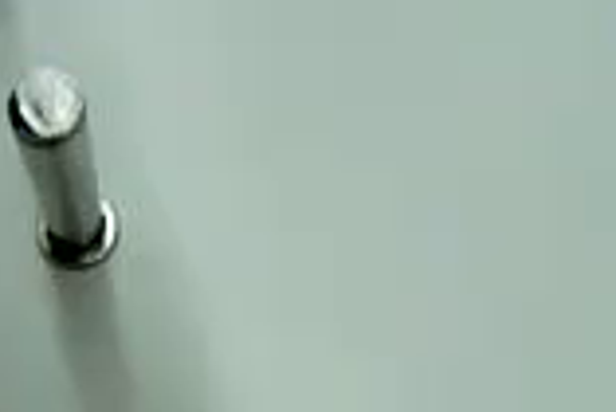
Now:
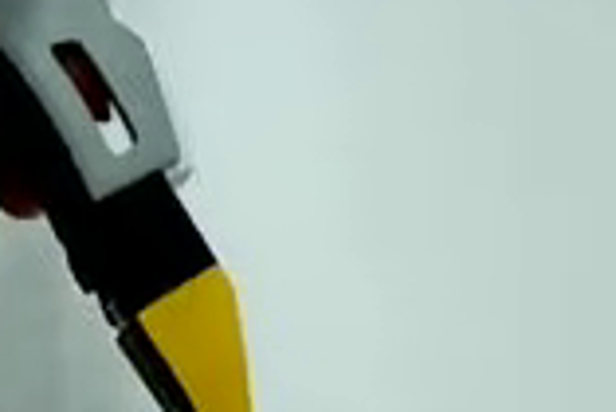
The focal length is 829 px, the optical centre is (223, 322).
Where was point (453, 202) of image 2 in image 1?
out of view
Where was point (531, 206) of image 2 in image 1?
out of view
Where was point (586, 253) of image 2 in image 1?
out of view
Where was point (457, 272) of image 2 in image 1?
out of view
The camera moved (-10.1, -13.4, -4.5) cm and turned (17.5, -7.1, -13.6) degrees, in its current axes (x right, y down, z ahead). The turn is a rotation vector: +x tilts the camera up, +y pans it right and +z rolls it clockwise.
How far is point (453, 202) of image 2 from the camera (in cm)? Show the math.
Same point in image 1: out of view, so can't triangulate
Depth by eye ≈ 33.7 cm
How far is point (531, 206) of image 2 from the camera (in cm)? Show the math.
Same point in image 1: out of view, so can't triangulate
Depth by eye ≈ 33.9 cm
